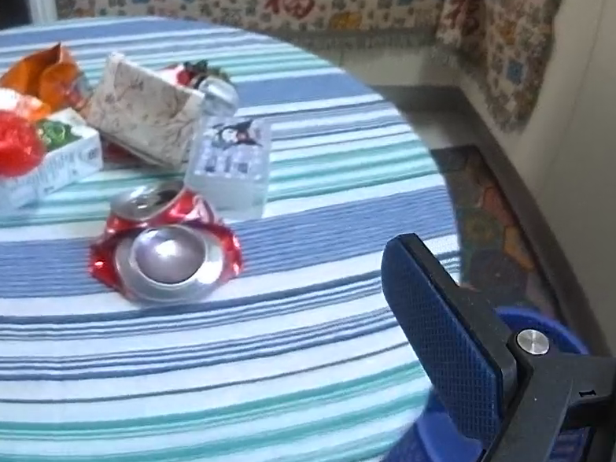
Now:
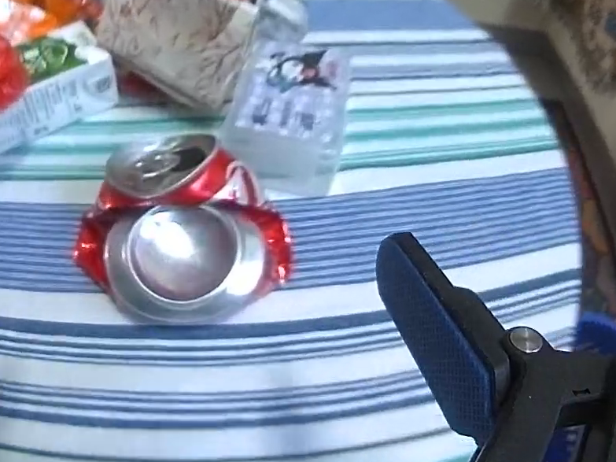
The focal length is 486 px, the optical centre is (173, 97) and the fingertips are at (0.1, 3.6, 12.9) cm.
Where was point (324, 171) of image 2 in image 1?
[258, 203]
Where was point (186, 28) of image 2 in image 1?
[153, 110]
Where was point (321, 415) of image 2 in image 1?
[277, 352]
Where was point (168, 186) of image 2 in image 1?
[156, 211]
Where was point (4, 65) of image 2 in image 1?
[30, 139]
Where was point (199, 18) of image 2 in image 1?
[163, 102]
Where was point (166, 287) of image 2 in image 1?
[160, 277]
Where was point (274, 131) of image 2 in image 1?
[220, 175]
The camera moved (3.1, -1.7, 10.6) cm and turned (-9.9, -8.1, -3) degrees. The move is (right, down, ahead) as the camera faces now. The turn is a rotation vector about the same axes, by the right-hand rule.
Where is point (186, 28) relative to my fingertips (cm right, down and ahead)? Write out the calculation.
In image 1: (153, 110)
Lens distortion: small
Corrected for the turn = (153, 110) rotated by (9.9, 8.1, 3) degrees = (224, 26)
Disparity in x = 224 - 186 = 38 px
Pixels from centre = 224 - 173 = 51 px
Depth = (focal length * move right - pixels from centre * move ahead) / disparity = (486 * 3.1 - 51 * 10.6) / 38 = (1506.6 - 540.6) / 38 = 966 / 38 = 25.4 cm
Right of the camera = (x - centre x) * depth / focal length = (186 - 173) * 25.4 / 486 = 0.7 cm
Down from the camera = (y - centre y) * depth / focal length = (28 - 97) * 25.4 / 486 = -3.6 cm
Offset = (right, down, depth) - fingertips = (0.7, -3.6, 25.4) - (0.1, 3.6, 12.9) = (0.6, -7.2, 12.5) cm
Would the fingertips close on that exact spot? no
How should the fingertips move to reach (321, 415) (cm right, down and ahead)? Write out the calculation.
In image 1: (277, 352)
Lens distortion: too large to triangulate
Depth by eye ~ 15.1 cm
Right of the camera ~ 5.7 cm
Down from the camera ~ 12.2 cm
Offset = (right, down, depth) - fingertips = (5.7, 12.2, 15.1) - (0.1, 3.6, 12.9) = (5.6, 8.6, 2.2) cm
Would the fingertips close on that exact spot? no
